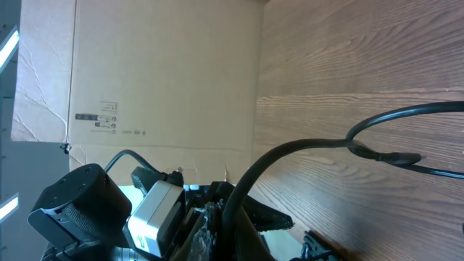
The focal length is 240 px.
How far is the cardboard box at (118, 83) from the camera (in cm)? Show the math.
Physical span ≈ 82.2 cm
Edges: (18, 75), (255, 94)
Span in pixels = √((255 − 18)² + (94 − 75)²) = 238 px
Distance = focal length × physical span / span in pixels = 240 × 82.2 / 238 = 82.9 cm
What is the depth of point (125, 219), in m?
0.236
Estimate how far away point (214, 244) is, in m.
0.063
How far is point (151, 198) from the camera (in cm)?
17.1
